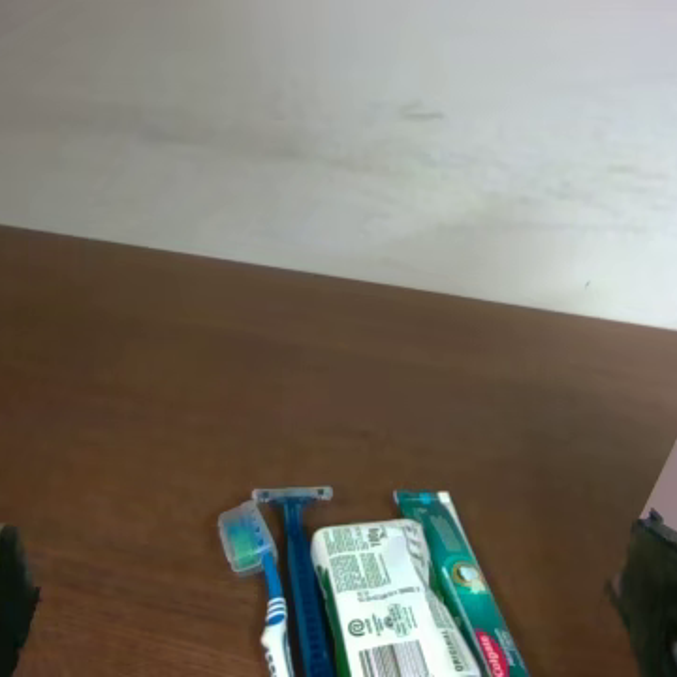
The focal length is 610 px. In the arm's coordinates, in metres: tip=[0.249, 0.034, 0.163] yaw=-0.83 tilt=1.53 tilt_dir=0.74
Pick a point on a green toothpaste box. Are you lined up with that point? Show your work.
Green toothpaste box: pixel (461, 585)
Going straight down, the gripper lands: below the image
Gap right in the image ≈ 0.080 m
Gap up in the image ≈ 0.133 m
Image right, in the arm's axes = (cos(yaw), sin(yaw)) = (cos(-0.83), sin(-0.83)) = (0.675, -0.738)
Image up, in the arm's axes = (-sin(yaw), cos(yaw)) = (0.738, 0.675)
Move = gap right × image right + gap up × image up = 0.080 × (0.675, -0.738) + 0.133 × (0.738, 0.675) = (0.152, 0.031) m
Target = tip + move = (0.249, 0.034) + (0.152, 0.031) = (0.401, 0.065) m
Length of the move = √(0.152² + 0.031²) = 0.155 m
Lined up (within 0.02 m)? 0.155 ≥ 0.02, so no
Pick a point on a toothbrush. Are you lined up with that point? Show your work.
Toothbrush: pixel (247, 542)
Going straight down, the gripper lands: below the image
Gap right in the image ≈ -0.025 m
Gap up in the image ≈ 0.157 m
Image right, in the arm's axes = (cos(yaw), sin(yaw)) = (cos(-0.83), sin(-0.83)) = (0.675, -0.738)
Image up, in the arm's axes = (-sin(yaw), cos(yaw)) = (0.738, 0.675)
Move = gap right × image right + gap up × image up = -0.025 × (0.675, -0.738) + 0.157 × (0.738, 0.675) = (0.099, 0.124) m
Target = tip + move = (0.249, 0.034) + (0.099, 0.124) = (0.348, 0.158) m
Length of the move = √(0.099² + 0.124²) = 0.159 m
Lined up (within 0.02 m)? 0.159 ≥ 0.02, so no
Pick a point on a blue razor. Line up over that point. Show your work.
Blue razor: pixel (288, 499)
Going straight down, the gripper lands: below the image
Gap right in the image ≈ -0.006 m
Gap up in the image ≈ 0.193 m
Image right, in the arm's axes = (cos(yaw), sin(yaw)) = (cos(-0.83), sin(-0.83)) = (0.675, -0.738)
Image up, in the arm's axes = (-sin(yaw), cos(yaw)) = (0.738, 0.675)
Move = gap right × image right + gap up × image up = -0.006 × (0.675, -0.738) + 0.193 × (0.738, 0.675) = (0.138, 0.135) m
Target = tip + move = (0.249, 0.034) + (0.138, 0.135) = (0.387, 0.169) m
Length of the move = √(0.138² + 0.135²) = 0.193 m
Lined up to begin with (within 0.02 m)? 0.193 ≥ 0.02, so no
